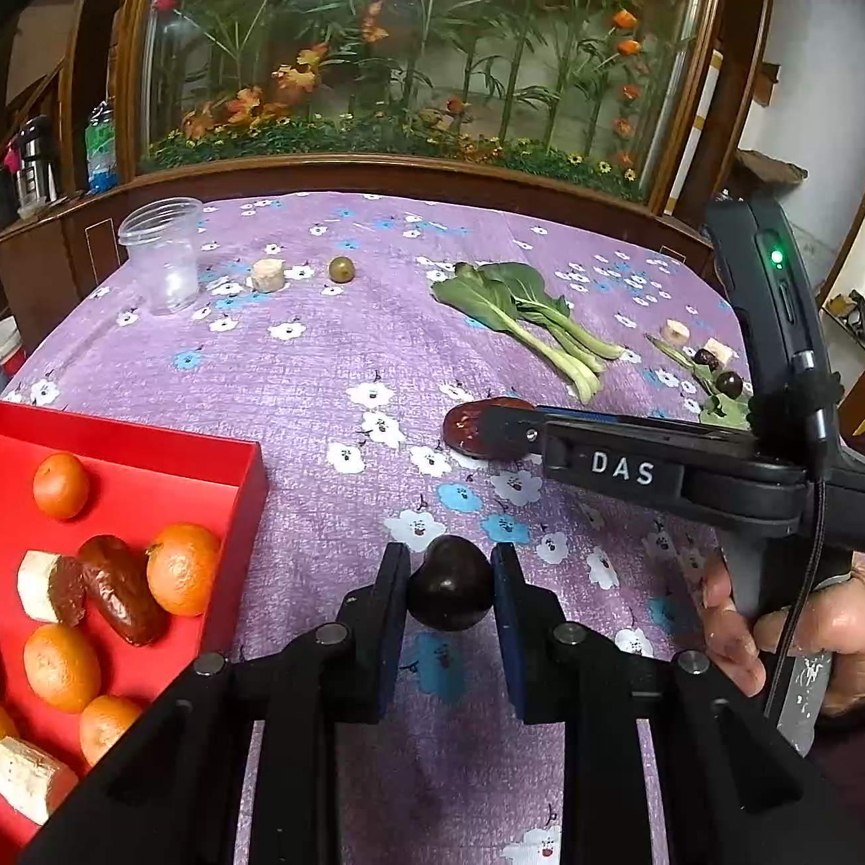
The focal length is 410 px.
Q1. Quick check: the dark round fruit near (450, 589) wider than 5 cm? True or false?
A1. false

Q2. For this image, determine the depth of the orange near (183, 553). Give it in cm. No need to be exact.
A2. about 12 cm

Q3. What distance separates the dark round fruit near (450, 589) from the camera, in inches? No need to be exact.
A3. about 4 in

